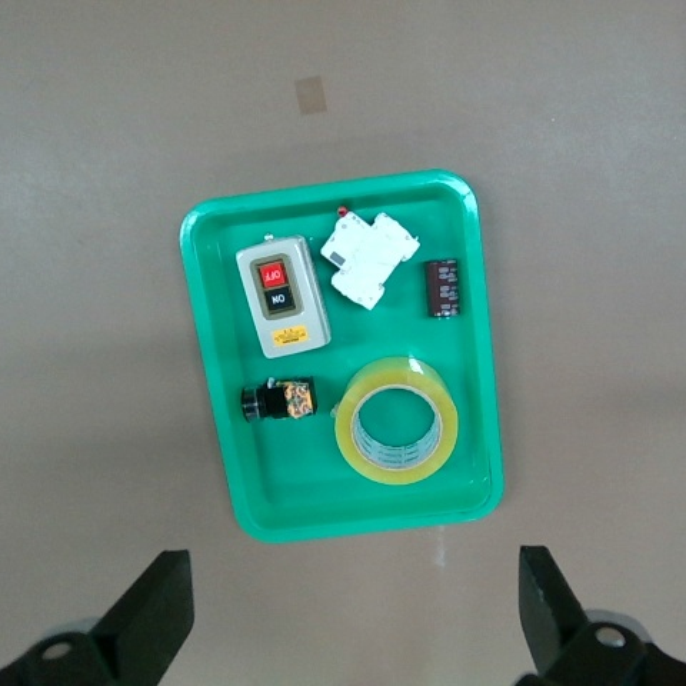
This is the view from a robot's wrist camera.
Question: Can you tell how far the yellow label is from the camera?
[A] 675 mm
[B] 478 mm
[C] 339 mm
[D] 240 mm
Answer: [B] 478 mm

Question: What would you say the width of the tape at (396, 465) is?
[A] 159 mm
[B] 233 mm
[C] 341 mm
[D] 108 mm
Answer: [D] 108 mm

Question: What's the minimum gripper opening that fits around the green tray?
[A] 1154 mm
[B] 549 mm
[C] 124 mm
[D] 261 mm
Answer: [D] 261 mm

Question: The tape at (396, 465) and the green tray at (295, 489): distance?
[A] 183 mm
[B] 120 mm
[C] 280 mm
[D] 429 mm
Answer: [B] 120 mm

